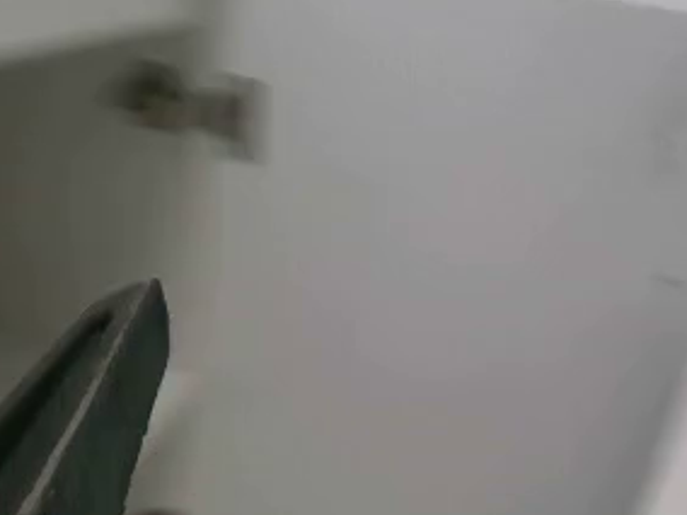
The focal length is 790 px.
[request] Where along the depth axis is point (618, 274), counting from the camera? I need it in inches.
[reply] 23.3
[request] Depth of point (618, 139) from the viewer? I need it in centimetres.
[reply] 56.0
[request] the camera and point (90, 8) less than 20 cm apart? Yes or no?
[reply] No.
